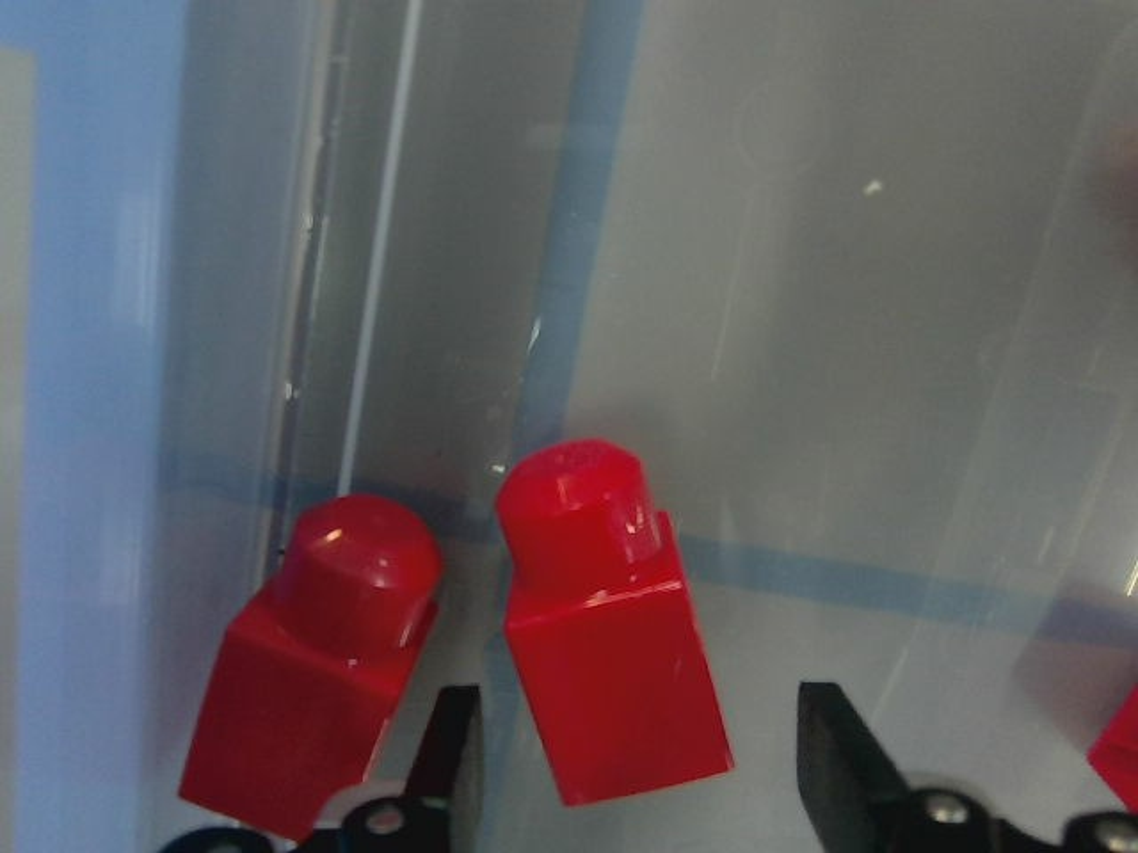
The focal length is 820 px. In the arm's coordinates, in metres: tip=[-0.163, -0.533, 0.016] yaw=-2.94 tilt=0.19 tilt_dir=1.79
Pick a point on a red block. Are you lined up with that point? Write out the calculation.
Red block: at (612, 665)
Spot straight below the gripper: (637, 724)
Gap right in the picture: about -0.006 m
Gap up in the picture: about 0.024 m
Picture right, in the arm's axes = (cos(yaw), sin(yaw)) = (cos(-2.94), sin(-2.94)) = (-0.980, -0.200)
Picture up, in the arm's axes = (-sin(yaw), cos(yaw)) = (0.200, -0.980)
Move = gap right * picture right + gap up * picture up = -0.006 * (-0.980, -0.200) + 0.024 * (0.200, -0.980) = (0.011, -0.022) m
New position = tip + move = (-0.163, -0.533) + (0.011, -0.022) = (-0.152, -0.555) m
Length of the move = sqrt(0.011^2 + (-0.022)^2) = 0.025 m
Lined up (within 0.02 m)? 0.025 >= 0.02, so no
